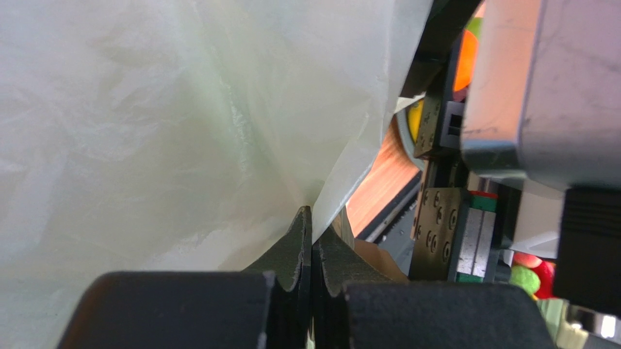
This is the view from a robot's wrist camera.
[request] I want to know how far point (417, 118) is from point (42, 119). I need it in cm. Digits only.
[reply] 34.4
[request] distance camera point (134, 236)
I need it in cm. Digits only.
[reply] 20.7
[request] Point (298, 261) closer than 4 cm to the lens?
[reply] no
